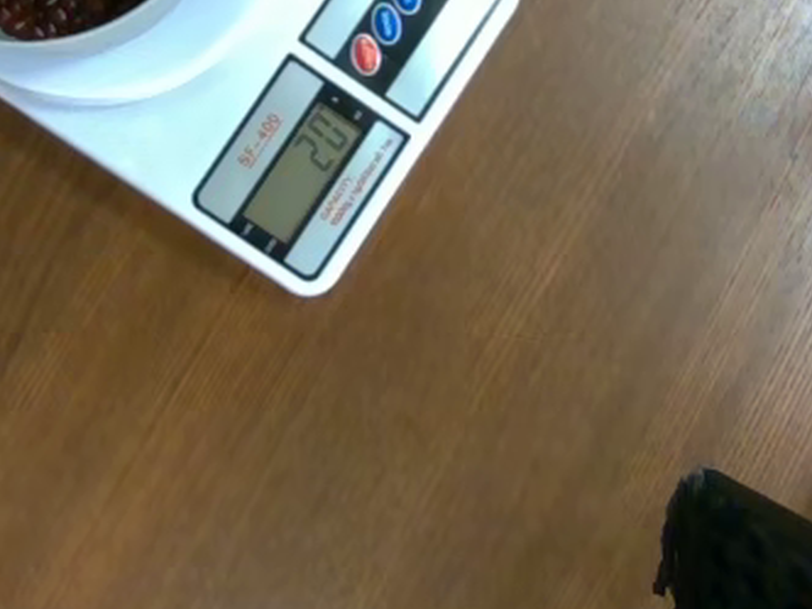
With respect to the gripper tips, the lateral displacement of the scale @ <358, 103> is 2 cm to the right.
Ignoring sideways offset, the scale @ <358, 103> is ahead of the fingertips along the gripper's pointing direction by 22 cm.
